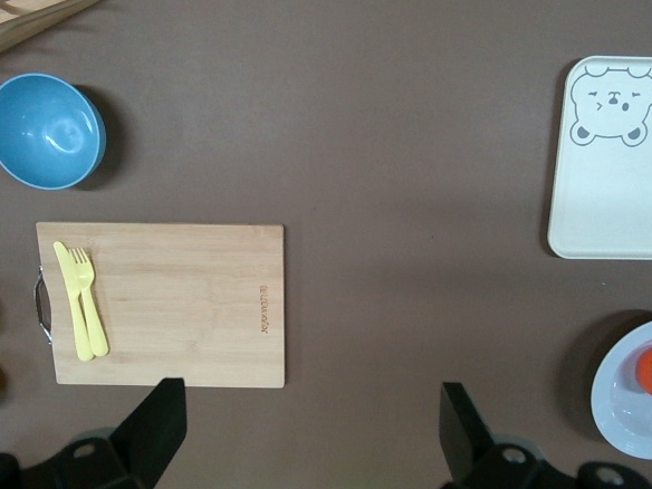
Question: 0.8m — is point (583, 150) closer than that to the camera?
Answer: Yes

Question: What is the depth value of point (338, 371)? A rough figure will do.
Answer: 64cm

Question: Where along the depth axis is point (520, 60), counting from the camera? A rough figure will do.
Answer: 54cm

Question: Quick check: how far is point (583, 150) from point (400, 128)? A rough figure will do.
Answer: 25cm

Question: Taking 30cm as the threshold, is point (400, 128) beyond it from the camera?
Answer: Yes

